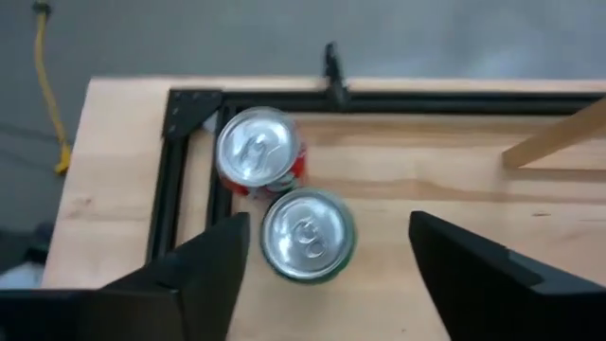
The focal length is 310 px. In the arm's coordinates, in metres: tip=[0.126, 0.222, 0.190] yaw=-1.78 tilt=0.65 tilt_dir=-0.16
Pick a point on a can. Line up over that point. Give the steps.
Can: at (308, 227)
Going straight down, the gripper lands at: (326, 244)
Error right in the image ≈ -0.012 m
Error up in the image ≈ 0.011 m
Image right, in the arm's axes = (cos(yaw), sin(yaw)) = (cos(-1.78), sin(-1.78)) = (-0.208, -0.978)
Image up, in the arm's axes = (-sin(yaw), cos(yaw)) = (0.978, -0.208)
Move = error right * image right + error up * image up = -0.012 * (-0.208, -0.978) + 0.011 * (0.978, -0.208) = (0.013, 0.009) m
Goal = tip + move = (0.126, 0.222) + (0.013, 0.009) = (0.139, 0.231) m
Distance to move = sqrt(0.013^2 + 0.009^2) = 0.016 m
Lined up already (within 0.02 m)? 0.016 < 0.02, so yes
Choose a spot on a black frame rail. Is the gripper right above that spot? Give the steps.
Black frame rail: at (194, 104)
Going straight down, the gripper lands at: (326, 244)
Error right in the image ≈ -0.138 m
Error up in the image ≈ 0.156 m
Image right, in the arm's axes = (cos(yaw), sin(yaw)) = (cos(-1.78), sin(-1.78)) = (-0.208, -0.978)
Image up, in the arm's axes = (-sin(yaw), cos(yaw)) = (0.978, -0.208)
Move = error right * image right + error up * image up = -0.138 * (-0.208, -0.978) + 0.156 * (0.978, -0.208) = (0.181, 0.103) m
Goal = tip + move = (0.126, 0.222) + (0.181, 0.103) = (0.307, 0.325) m
Distance to move = sqrt(0.181^2 + 0.103^2) = 0.208 m
Lined up (within 0.02 m)? 0.208 >= 0.02, so no
